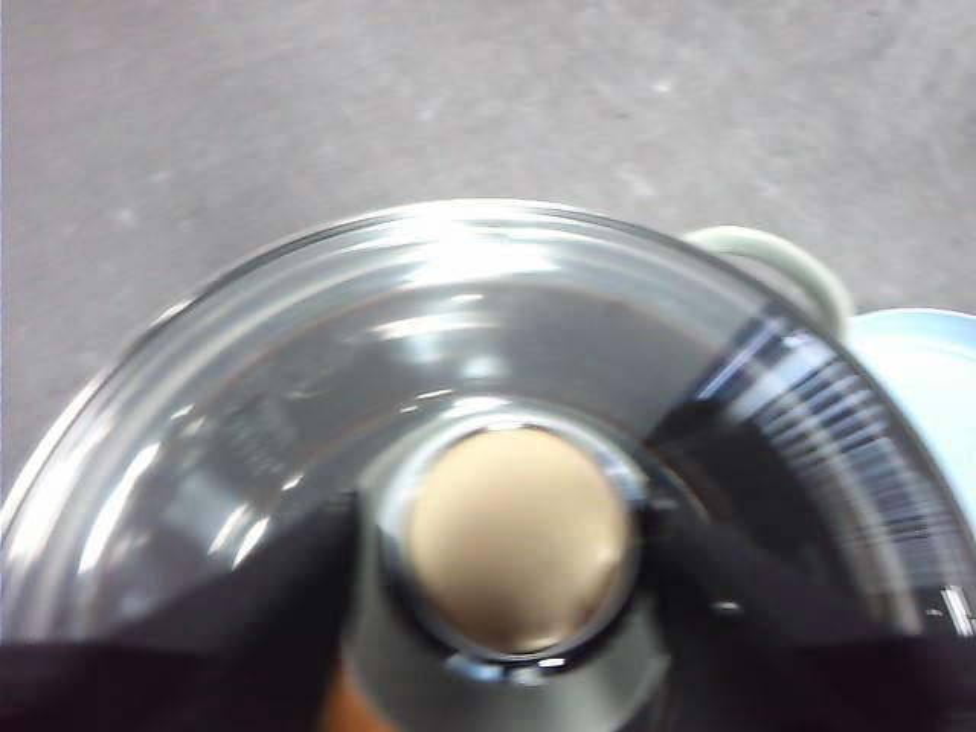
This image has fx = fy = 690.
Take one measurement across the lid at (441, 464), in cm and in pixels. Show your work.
True size ≈ 24.1 cm
Endpoints: (31, 460), (932, 469)
Size in the image = √((932 - 31)² + (469 - 460)²) = 901 px
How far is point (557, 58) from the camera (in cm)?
47.6
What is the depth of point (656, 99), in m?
0.462
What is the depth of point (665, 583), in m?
0.112
